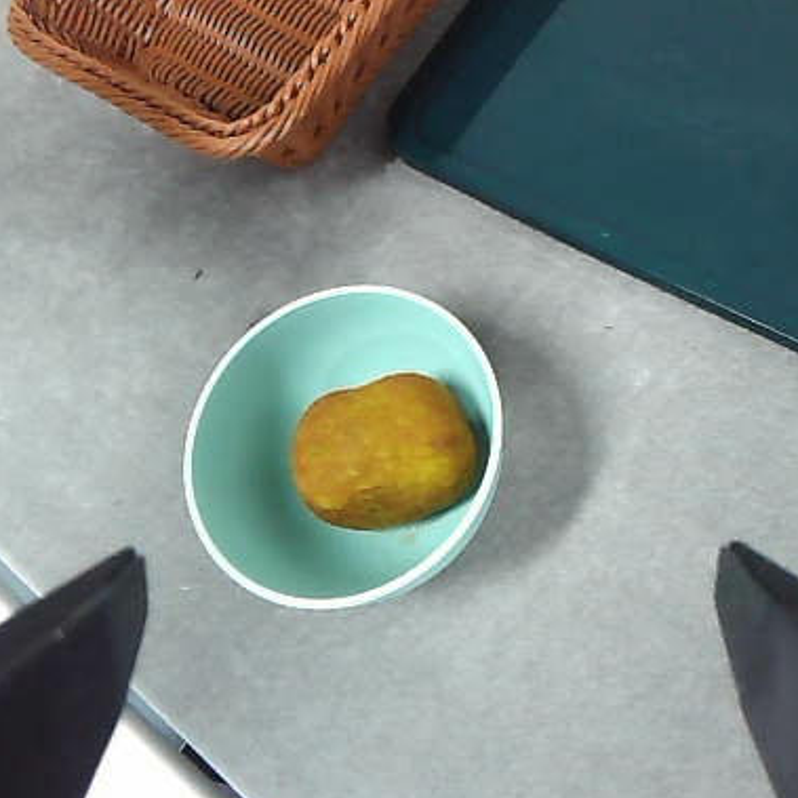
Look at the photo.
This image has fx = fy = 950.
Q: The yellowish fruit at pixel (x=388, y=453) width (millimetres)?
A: 68 mm
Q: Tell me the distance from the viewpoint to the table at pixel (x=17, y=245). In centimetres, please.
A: 49.3 cm
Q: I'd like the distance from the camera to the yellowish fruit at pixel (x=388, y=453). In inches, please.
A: 13.4 in
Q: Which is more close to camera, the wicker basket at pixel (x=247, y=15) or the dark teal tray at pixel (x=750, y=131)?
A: the dark teal tray
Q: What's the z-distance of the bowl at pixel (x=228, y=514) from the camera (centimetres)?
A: 36.7 cm
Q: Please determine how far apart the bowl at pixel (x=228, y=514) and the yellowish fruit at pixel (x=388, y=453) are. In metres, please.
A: 0.073 m
